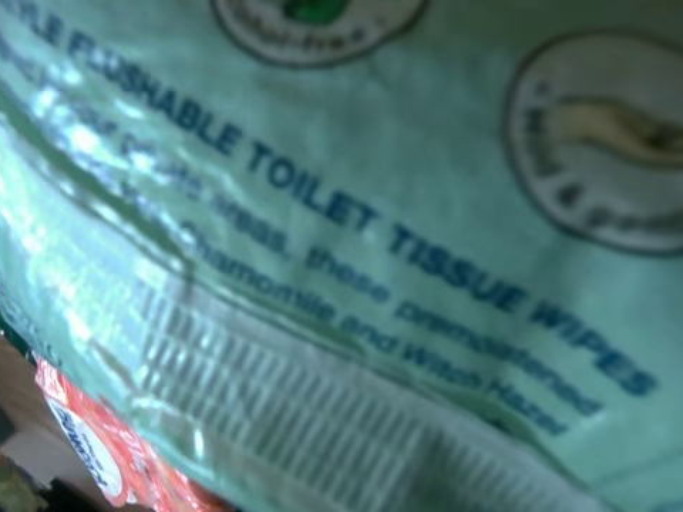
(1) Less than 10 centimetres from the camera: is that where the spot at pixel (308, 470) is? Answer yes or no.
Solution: yes
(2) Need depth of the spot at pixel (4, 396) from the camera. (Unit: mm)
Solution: 382 millimetres
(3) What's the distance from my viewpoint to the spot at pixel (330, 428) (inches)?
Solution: 2.2 inches
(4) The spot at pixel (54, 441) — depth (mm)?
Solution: 334 millimetres
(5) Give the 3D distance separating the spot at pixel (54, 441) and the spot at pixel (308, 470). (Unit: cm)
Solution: 36.3 centimetres
